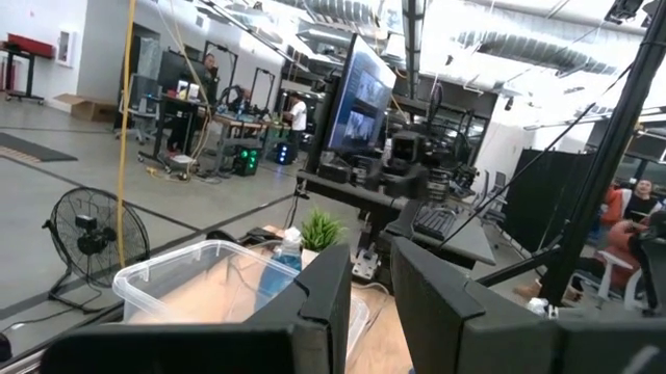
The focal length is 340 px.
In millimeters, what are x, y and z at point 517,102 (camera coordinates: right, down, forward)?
(2711, -1310, 4981)

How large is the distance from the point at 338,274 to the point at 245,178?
212.75 inches

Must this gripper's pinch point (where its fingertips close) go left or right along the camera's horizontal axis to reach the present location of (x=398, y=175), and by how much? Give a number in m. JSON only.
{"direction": "right", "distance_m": 0.104}

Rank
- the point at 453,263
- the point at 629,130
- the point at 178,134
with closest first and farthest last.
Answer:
the point at 629,130
the point at 453,263
the point at 178,134

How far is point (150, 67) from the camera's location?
5.086 meters

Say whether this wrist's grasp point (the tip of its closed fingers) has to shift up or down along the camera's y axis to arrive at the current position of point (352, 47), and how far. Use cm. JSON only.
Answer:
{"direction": "up", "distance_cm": 53.6}

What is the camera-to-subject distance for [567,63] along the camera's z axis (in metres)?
3.975

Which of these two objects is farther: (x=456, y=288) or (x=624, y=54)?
(x=624, y=54)

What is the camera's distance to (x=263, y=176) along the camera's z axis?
5.724m

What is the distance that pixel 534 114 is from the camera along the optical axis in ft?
16.167

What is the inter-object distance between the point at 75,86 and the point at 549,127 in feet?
24.865

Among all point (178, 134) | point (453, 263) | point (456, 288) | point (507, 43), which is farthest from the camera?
point (178, 134)

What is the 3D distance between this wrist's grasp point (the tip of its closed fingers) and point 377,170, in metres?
0.507

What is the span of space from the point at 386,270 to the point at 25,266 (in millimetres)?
2268

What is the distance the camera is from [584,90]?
15.174 ft

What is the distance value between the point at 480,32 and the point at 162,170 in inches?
175.15

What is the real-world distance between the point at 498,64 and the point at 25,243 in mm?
5632

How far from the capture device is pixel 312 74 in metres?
5.784

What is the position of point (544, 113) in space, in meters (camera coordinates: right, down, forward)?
(3.053, -1.117, 4.876)

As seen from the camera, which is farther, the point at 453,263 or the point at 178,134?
the point at 178,134

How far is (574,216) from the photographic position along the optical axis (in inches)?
28.47

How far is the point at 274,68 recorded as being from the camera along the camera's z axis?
5.717 m

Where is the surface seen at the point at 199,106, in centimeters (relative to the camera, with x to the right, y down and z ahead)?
(-194.5, -119.5, 478.3)

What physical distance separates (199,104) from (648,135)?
622.2 cm

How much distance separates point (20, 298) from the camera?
67.98 inches

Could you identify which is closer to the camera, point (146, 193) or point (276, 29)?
point (146, 193)

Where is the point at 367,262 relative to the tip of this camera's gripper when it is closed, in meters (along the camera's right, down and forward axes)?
(0.078, 0.180, 0.819)
